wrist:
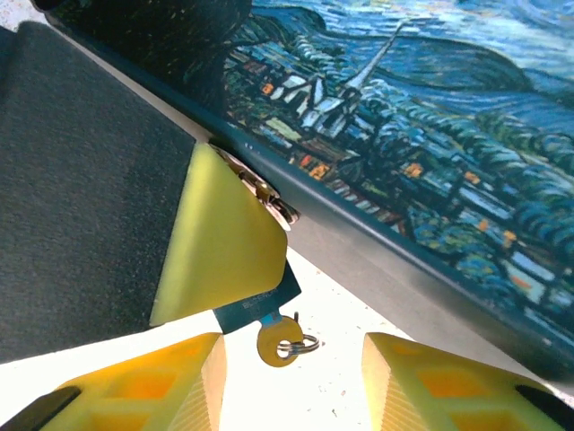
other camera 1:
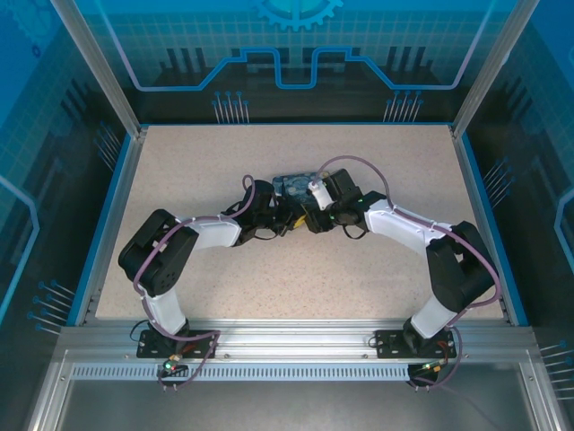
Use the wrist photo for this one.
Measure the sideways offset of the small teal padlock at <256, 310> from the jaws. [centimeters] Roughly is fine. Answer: 1 cm left
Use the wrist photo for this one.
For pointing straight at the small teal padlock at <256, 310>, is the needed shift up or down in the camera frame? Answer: Up
